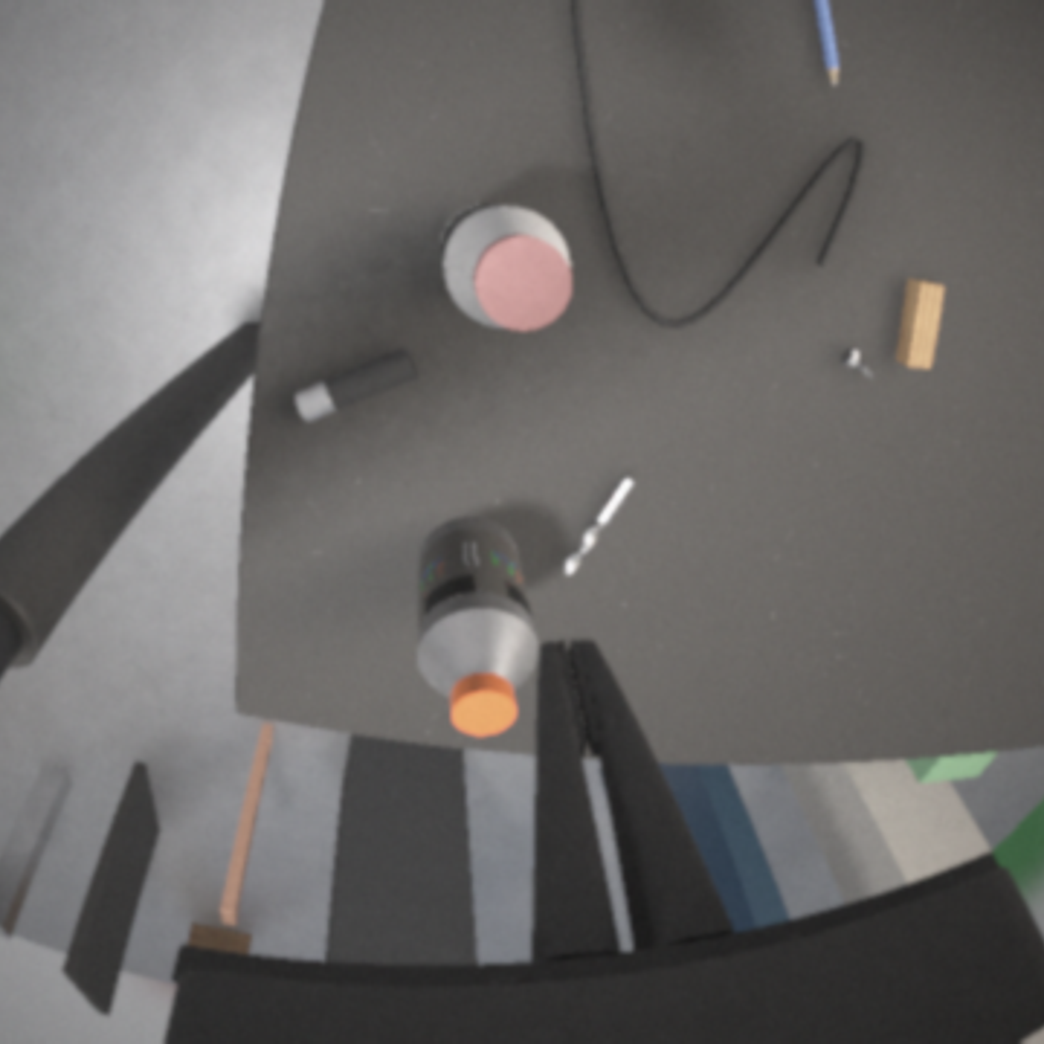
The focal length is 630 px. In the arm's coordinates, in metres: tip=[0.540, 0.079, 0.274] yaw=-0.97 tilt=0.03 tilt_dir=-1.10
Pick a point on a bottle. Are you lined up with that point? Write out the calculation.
Bottle: at (508, 268)
Spot straight below the gripper: (479, 351)
Error right in the image ≈ 0.000 m
Error up in the image ≈ 0.062 m
Image right, in the arm's axes = (cos(yaw), sin(yaw)) = (cos(-0.97), sin(-0.97)) = (0.565, -0.825)
Image up, in the arm's axes = (-sin(yaw), cos(yaw)) = (0.825, 0.565)
Move = error right * image right + error up * image up = 0.000 * (0.565, -0.825) + 0.062 * (0.825, 0.565) = (0.051, 0.035) m
Target = tip + move = (0.540, 0.079) + (0.051, 0.035) = (0.591, 0.114) m
Distance to move = sqrt(0.051^2 + 0.035^2) = 0.062 m
Lined up (within 0.02 m)? 0.062 >= 0.02, so no
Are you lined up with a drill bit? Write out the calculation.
Drill bit: at (601, 520)
Spot straight below the gripper: (479, 351)
Error right in the image ≈ 0.072 m
Error up in the image ≈ -0.106 m
Image right, in the arm's axes = (cos(yaw), sin(yaw)) = (cos(-0.97), sin(-0.97)) = (0.565, -0.825)
Image up, in the arm's axes = (-sin(yaw), cos(yaw)) = (0.825, 0.565)
Move = error right * image right + error up * image up = 0.072 * (0.565, -0.825) + (-0.106) * (0.825, 0.565) = (-0.047, -0.119) m
Target = tip + move = (0.540, 0.079) + (-0.047, -0.119) = (0.493, -0.040) m
Distance to move = sqrt((-0.047)^2 + (-0.119)^2) = 0.128 m
Lined up (within 0.02 m)? 0.128 >= 0.02, so no
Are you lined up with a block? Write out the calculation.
Block: at (920, 323)
Spot straight below the gripper: (479, 351)
Error right in the image ≈ 0.285 m
Error up in the image ≈ 0.029 m
Image right, in the arm's axes = (cos(yaw), sin(yaw)) = (cos(-0.97), sin(-0.97)) = (0.565, -0.825)
Image up, in the arm's axes = (-sin(yaw), cos(yaw)) = (0.825, 0.565)
Move = error right * image right + error up * image up = 0.285 * (0.565, -0.825) + 0.029 * (0.825, 0.565) = (0.185, -0.219) m
Target = tip + move = (0.540, 0.079) + (0.185, -0.219) = (0.725, -0.140) m
Distance to move = sqrt(0.185^2 + (-0.219)^2) = 0.287 m
Lined up (within 0.02 m)? 0.287 >= 0.02, so no
